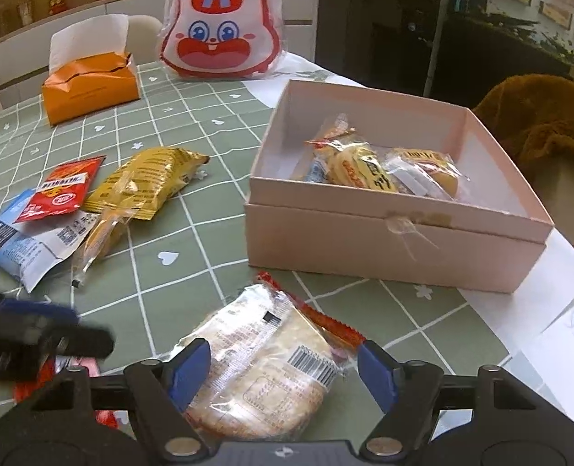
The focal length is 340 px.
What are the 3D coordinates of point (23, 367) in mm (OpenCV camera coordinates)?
(-91, 44, 84)

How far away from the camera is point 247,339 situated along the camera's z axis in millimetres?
124

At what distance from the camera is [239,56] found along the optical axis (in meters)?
0.49

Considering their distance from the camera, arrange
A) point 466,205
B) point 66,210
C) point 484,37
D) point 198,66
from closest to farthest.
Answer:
point 466,205, point 66,210, point 198,66, point 484,37

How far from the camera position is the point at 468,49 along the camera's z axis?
1.65 meters

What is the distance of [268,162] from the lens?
24.3 cm

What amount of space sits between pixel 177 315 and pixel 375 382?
0.13 meters

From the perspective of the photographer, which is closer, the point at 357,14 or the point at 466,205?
the point at 466,205

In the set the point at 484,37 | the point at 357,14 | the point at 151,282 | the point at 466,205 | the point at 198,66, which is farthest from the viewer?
the point at 357,14

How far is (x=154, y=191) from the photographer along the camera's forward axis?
252mm

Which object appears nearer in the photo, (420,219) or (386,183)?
(420,219)

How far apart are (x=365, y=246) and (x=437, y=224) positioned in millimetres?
45

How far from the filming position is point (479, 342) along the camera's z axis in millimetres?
183

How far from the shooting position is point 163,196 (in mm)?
257

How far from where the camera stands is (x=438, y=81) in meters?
1.97

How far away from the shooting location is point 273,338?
0.12m

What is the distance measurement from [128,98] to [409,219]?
464 mm

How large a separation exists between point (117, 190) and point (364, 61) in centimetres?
243.2

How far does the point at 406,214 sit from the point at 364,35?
8.150ft

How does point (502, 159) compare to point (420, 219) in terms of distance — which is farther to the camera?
point (502, 159)

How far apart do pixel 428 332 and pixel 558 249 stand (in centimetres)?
18.1

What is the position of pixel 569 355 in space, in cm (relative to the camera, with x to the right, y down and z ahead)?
(20.4, 8.1, 16.9)

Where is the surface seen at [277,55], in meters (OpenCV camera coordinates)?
(-0.015, -0.292, 0.505)
